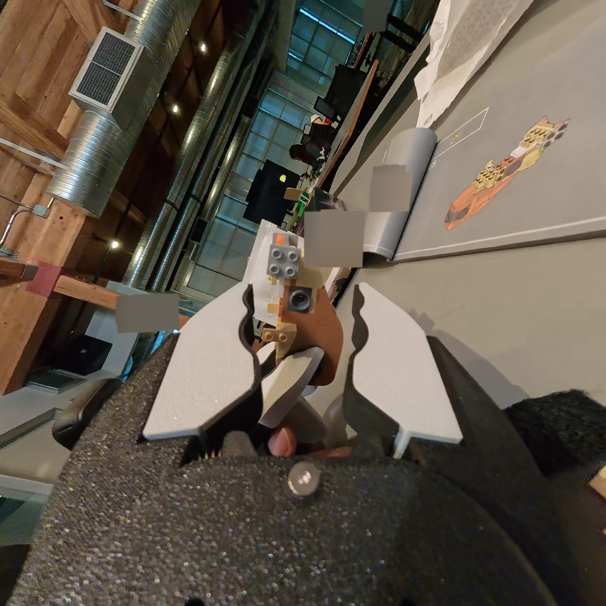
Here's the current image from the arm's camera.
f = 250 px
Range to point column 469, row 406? around 2.7 in
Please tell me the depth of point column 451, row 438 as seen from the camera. around 2.4 in
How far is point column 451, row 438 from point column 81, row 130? around 129.4 in
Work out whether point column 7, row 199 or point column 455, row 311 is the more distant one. point column 7, row 199
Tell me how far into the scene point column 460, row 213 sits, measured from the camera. around 7.1 in
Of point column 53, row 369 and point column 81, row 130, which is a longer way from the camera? point column 53, row 369
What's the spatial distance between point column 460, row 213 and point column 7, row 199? around 150.0 in
